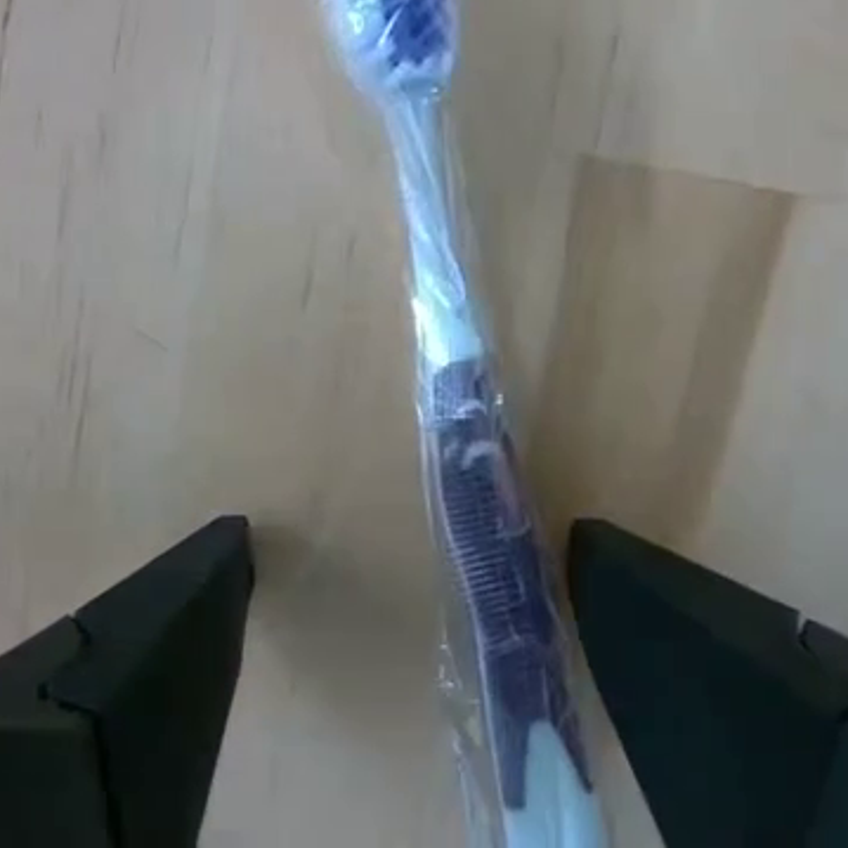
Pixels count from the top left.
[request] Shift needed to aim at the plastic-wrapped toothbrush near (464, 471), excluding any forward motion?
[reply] Right 0.3 inches, then up 0.6 inches.
